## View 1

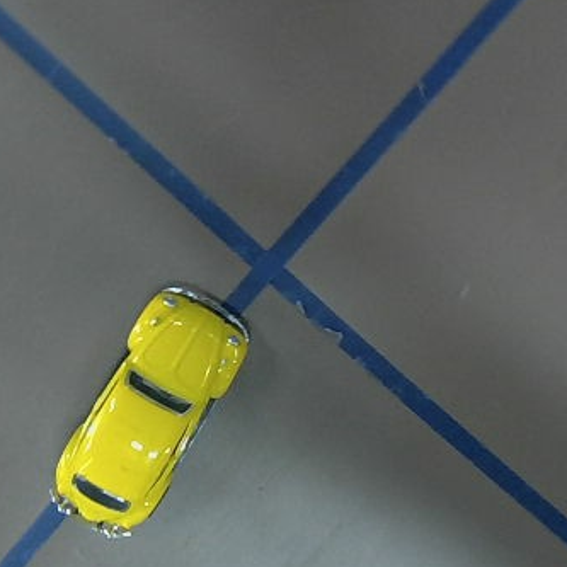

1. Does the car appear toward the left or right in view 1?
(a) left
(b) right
a
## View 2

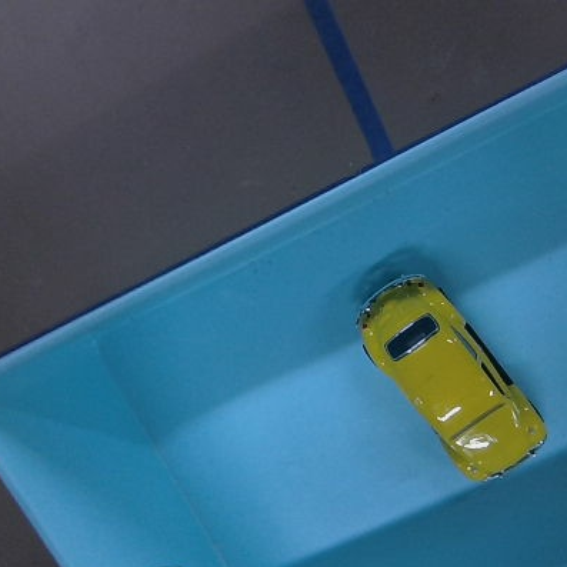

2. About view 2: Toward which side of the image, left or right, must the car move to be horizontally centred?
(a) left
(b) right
a
